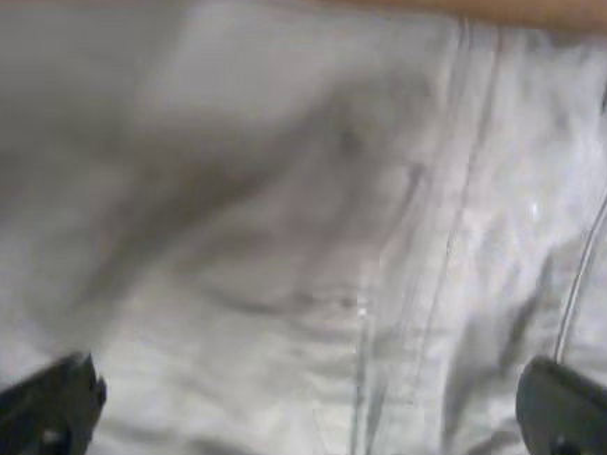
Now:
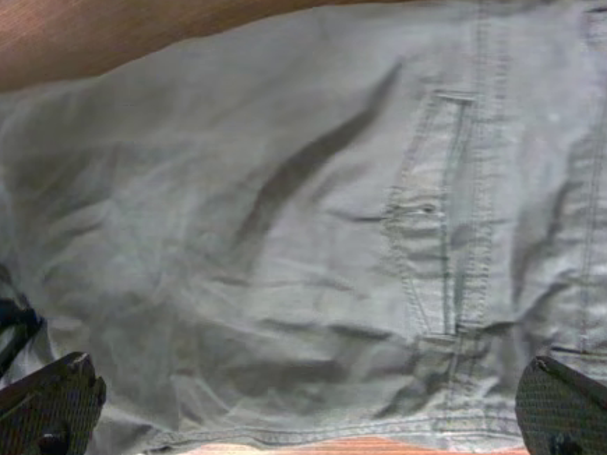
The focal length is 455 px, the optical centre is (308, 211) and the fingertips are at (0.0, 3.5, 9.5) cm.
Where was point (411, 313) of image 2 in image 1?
[305, 444]
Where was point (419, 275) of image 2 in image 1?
[322, 396]
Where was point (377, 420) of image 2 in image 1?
out of view
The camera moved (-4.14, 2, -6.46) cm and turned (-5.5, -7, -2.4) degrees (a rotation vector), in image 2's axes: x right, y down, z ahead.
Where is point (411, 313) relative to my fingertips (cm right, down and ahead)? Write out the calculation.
Match in image 1: (305, 444)
Lens distortion: small
Corrected for the turn = (305, 444) rotated by (5.5, 7, 2.4) degrees = (351, 393)
Shift in y = 393 - 313 = 80 px
Pixels from centre = 393 - 211 = 182 px
Depth = (focal length × move down - pixels from centre × move ahead) / shift = (455 × 2 - 182 × (-6.46)) / 80 = (910 - (-1175.72)) / 80 = 2085.72 / 80 = 26.1 cm
Right of the camera = (x - centre x) × depth / focal length = (411 - 308) × 26.1 / 455 = 5.9 cm
Down from the camera = (y - centre y) × depth / focal length = (313 - 211) × 26.1 / 455 = 5.9 cm
From the fingertips = (right, down, depth) - fingertips = (5.9, 5.9, 26.1) - (0.0, 3.5, 9.5) = (5.9, 2.4, 16.6) cm
If I closed now, would that point be between the fingertips? no
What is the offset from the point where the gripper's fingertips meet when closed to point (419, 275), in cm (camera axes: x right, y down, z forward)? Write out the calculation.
Match in image 1: (322, 396)
Lens distortion: small
Corrected for the turn = (322, 396) rotated by (5.5, 7, 2.4) degrees = (370, 350)
Shift in y = 350 - 275 = 75 px
Pixels from centre = 350 - 211 = 139 px
Depth = (focal length × move down - pixels from centre × move ahead) / shift = (455 × 2 - 139 × (-6.46)) / 75 = (910 - (-897.94)) / 75 = 1807.94 / 75 = 24.1 cm
Right of the camera = (x - centre x) × depth / focal length = (419 - 308) × 24.1 / 455 = 5.9 cm
Down from the camera = (y - centre y) × depth / focal length = (275 - 211) × 24.1 / 455 = 3.4 cm
From the fingertips = (right, down, depth) - fingertips = (5.9, 3.4, 24.1) - (0.0, 3.5, 9.5) = (5.9, -0.1, 14.6) cm
If I closed now, would that point be between the fingertips? no
